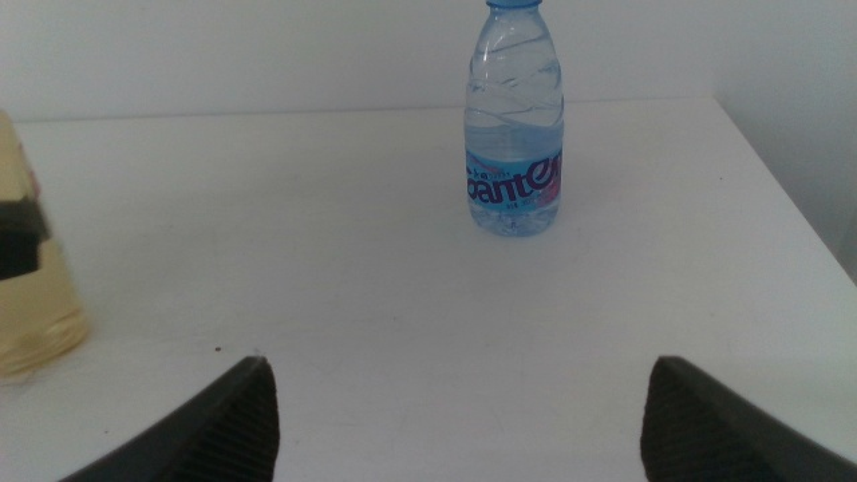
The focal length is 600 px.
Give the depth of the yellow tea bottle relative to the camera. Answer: 34.3 cm
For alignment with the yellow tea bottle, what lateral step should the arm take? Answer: left 22.5 cm
